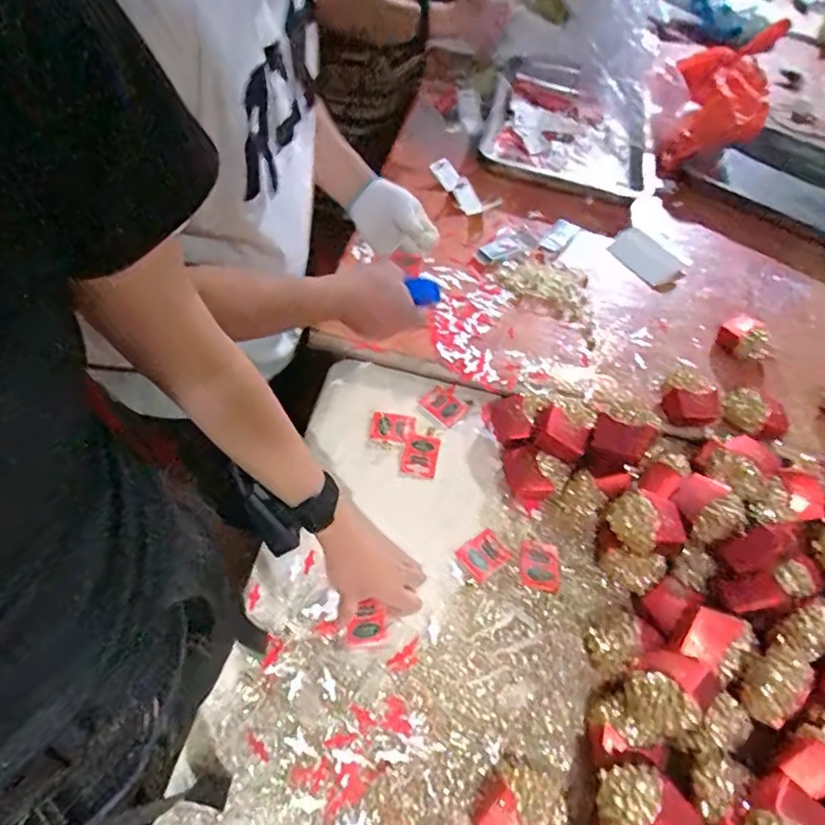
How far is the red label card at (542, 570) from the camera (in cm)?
70.0
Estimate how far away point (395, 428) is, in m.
0.783
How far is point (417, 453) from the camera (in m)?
0.768
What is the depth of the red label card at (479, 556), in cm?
70.7
